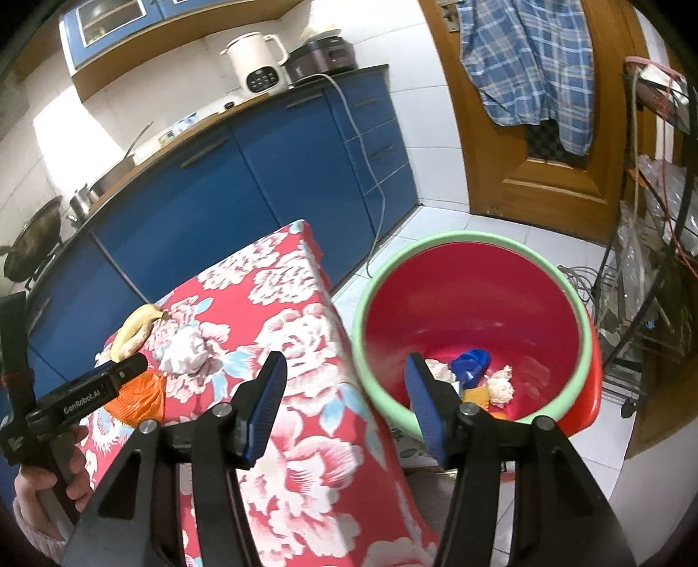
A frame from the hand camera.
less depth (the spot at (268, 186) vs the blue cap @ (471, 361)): the blue cap @ (471, 361)
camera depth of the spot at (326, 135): 840 mm
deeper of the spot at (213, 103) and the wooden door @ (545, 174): the spot at (213, 103)
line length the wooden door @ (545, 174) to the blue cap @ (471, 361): 902 mm
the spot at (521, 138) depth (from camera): 748 mm
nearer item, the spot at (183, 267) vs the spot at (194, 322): the spot at (194, 322)
